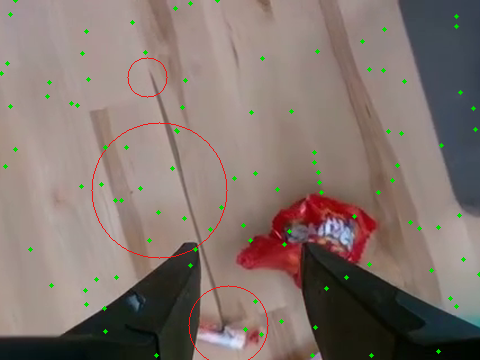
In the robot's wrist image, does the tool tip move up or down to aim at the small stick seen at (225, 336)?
Down.

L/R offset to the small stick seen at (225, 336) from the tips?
Left by 1.0cm.

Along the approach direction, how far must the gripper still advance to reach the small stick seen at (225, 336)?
9.0cm.

